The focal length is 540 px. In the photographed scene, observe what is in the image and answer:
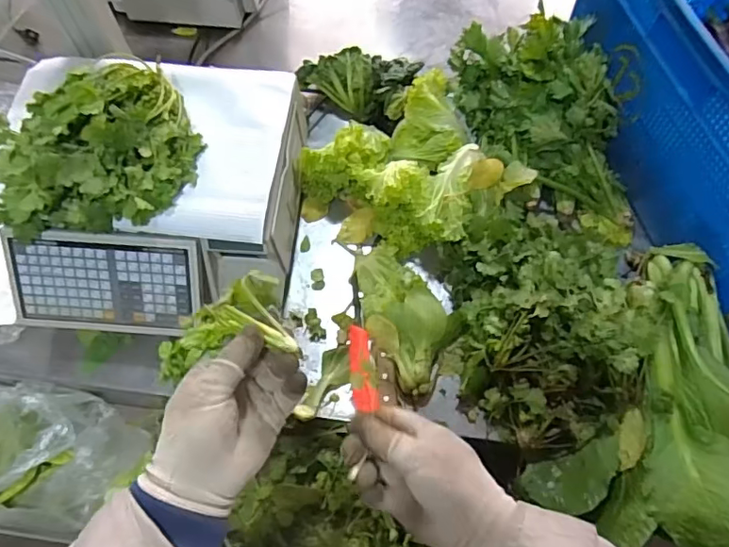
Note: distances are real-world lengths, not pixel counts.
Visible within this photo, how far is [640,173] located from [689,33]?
0.214 metres

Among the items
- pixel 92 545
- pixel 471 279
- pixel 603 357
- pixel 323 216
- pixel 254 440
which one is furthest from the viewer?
pixel 323 216

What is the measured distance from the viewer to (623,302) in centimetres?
74.0

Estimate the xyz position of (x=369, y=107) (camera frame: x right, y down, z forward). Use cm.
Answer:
(0.8, -27.6, 89.2)

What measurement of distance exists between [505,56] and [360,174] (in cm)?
33.0

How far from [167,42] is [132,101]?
1.610 feet

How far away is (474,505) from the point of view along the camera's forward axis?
0.407 metres

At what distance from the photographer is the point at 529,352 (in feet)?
2.301

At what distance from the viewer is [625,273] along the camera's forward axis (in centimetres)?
83.4

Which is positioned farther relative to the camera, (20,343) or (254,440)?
(20,343)

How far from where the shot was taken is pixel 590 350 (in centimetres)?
68.7

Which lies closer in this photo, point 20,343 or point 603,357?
point 603,357

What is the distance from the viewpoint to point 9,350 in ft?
2.615

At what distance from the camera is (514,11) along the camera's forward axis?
3.553 feet

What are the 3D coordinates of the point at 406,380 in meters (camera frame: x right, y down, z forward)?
(0.058, 0.147, 0.741)

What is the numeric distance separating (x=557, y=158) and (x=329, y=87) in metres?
0.407

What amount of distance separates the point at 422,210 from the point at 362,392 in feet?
0.918

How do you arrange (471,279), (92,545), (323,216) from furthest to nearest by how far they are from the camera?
(323,216)
(471,279)
(92,545)

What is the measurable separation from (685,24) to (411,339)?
21.42 inches

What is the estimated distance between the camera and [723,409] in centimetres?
64.5

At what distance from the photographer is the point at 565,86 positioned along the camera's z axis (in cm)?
83.9

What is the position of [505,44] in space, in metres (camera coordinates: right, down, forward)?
(0.233, -0.379, 0.893)

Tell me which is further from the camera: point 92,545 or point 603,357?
point 603,357
